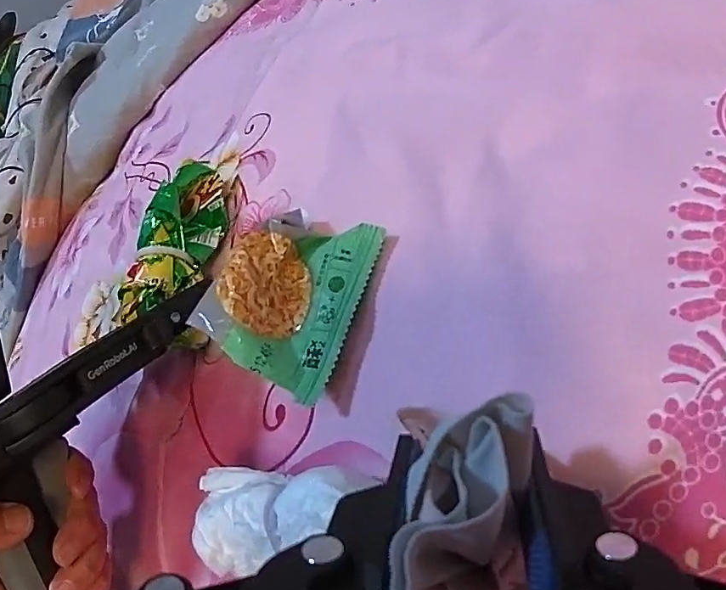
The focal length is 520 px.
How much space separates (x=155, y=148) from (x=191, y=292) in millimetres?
263

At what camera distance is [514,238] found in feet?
0.566

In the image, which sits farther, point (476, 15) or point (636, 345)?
point (476, 15)

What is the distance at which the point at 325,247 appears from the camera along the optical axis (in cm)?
22.3

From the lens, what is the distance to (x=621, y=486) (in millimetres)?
119

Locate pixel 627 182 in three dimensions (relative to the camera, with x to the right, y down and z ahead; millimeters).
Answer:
(83, -38, 149)

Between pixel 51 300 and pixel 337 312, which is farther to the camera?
pixel 51 300

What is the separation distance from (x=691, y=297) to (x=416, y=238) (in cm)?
11.0

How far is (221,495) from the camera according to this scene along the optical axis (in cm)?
17.8

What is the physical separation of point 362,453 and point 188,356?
0.144 m

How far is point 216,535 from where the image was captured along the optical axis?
170 mm

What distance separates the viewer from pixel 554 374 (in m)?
0.145

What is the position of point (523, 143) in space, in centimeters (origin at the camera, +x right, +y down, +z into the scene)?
(5.9, -5.8, 18.5)

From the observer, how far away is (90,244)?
46.6 cm

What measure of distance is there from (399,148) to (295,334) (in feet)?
0.315

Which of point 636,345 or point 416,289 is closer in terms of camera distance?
point 636,345

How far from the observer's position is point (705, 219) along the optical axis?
126 mm

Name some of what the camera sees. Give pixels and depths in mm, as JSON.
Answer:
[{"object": "crumpled grey cloth", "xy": [464, 491], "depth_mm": 97}]
